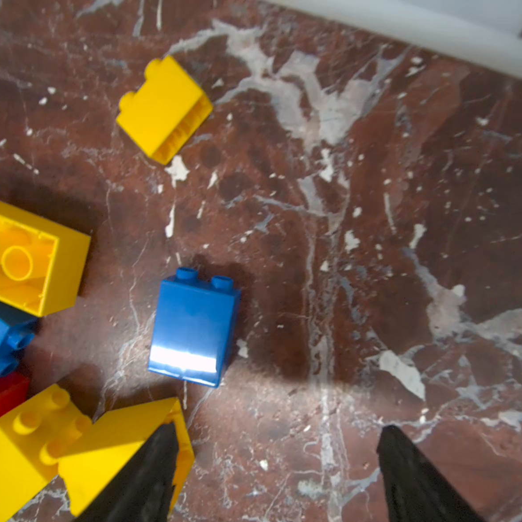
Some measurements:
Prompt: will need to grip the blue lego located at x=197, y=305, how wide is it
(A) 0.11 metres (B) 0.07 metres (C) 0.05 metres (D) 0.03 metres
Response: (D)

Prompt: Measure how far the yellow brick located at x=5, y=467 and the blue lego located at x=197, y=305 are from each other.
(A) 0.32 metres (B) 0.10 metres (C) 0.18 metres (D) 0.06 metres
Response: (B)

